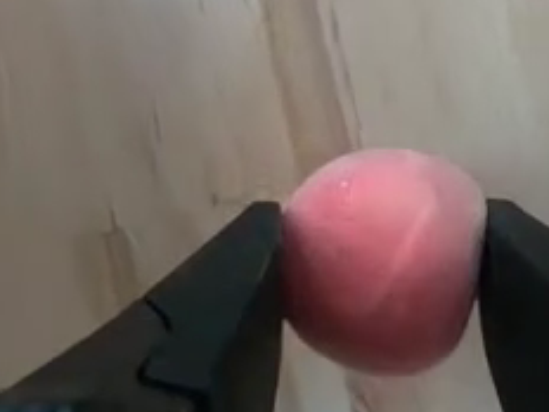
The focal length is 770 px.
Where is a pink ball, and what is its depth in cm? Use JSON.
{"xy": [389, 209], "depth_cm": 9.4}
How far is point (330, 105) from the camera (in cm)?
13.5
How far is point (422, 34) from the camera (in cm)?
13.8
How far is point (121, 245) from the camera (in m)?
0.13
